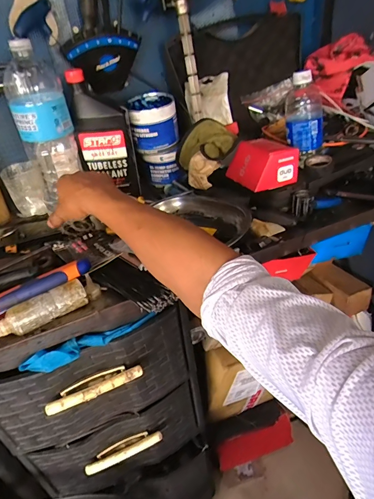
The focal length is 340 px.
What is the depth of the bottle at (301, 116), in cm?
60.5
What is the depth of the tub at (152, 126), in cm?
69.9
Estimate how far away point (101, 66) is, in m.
0.621
